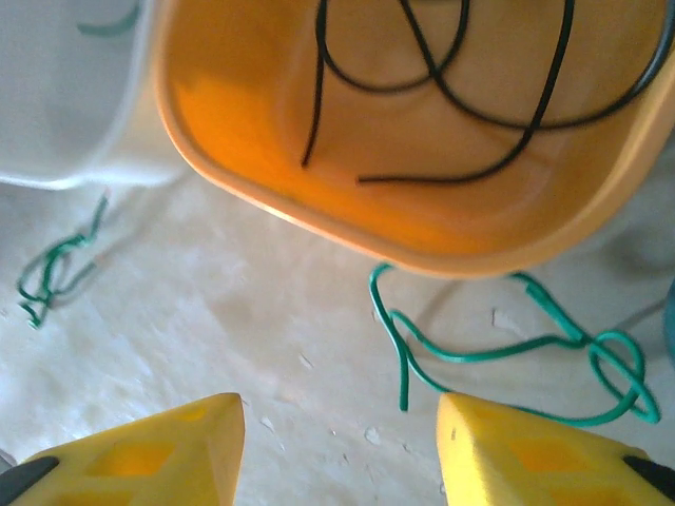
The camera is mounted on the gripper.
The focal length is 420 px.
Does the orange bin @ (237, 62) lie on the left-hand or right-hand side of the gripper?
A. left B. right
A
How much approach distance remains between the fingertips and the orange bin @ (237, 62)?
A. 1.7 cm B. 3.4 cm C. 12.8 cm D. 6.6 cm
C
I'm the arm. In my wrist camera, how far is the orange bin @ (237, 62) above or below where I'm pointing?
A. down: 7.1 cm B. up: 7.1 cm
B
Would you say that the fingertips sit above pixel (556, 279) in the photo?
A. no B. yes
A
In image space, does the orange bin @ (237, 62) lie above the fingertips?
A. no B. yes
B
